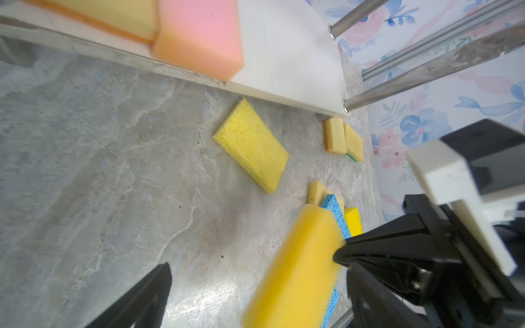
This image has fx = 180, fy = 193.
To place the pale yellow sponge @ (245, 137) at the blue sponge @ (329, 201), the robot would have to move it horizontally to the right in the image.
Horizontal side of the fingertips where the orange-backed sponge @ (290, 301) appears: right
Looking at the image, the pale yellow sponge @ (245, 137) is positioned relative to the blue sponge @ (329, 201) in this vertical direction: up.
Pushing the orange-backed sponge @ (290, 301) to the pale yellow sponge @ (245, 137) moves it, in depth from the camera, farther
